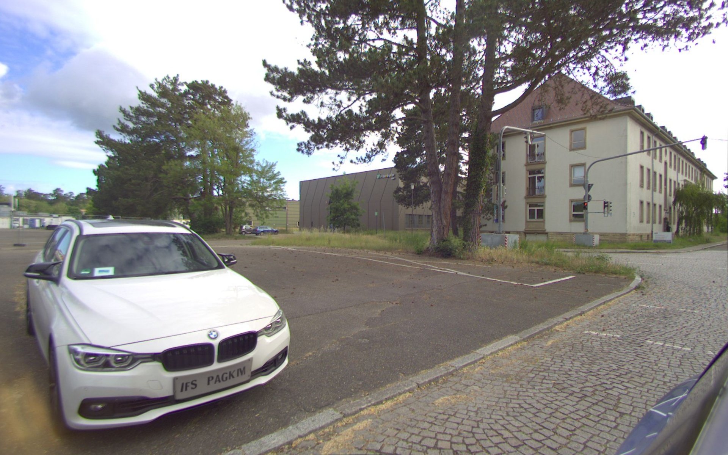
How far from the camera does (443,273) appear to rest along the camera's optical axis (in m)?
10.8

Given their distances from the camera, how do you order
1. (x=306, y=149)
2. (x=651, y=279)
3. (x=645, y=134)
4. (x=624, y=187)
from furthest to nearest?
1. (x=645, y=134)
2. (x=624, y=187)
3. (x=306, y=149)
4. (x=651, y=279)

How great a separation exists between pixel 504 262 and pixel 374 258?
185 inches

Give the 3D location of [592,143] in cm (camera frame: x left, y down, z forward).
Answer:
(-2273, -751, 3675)

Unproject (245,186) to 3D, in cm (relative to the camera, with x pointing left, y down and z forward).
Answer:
(1162, -363, 3854)

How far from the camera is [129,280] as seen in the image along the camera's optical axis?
330 centimetres

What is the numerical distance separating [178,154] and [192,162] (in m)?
2.33

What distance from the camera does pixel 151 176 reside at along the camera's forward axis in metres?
41.3

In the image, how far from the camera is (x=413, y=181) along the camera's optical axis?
43.8 meters

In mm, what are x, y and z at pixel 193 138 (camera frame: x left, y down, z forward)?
(16696, -8208, 37948)

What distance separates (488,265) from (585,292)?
430 cm

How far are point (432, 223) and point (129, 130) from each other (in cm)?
4027

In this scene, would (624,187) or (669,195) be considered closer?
(624,187)

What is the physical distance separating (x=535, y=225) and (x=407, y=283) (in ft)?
120

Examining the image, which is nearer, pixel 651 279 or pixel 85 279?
pixel 85 279

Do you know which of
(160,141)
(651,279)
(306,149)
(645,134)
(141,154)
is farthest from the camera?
(160,141)

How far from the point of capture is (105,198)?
42.4 metres

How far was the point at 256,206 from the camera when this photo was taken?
1687 inches

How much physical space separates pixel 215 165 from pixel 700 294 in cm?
3553

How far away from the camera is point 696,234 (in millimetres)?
42159

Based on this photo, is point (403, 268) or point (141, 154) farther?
point (141, 154)

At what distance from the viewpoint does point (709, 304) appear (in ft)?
24.1

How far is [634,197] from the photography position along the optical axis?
35047 mm
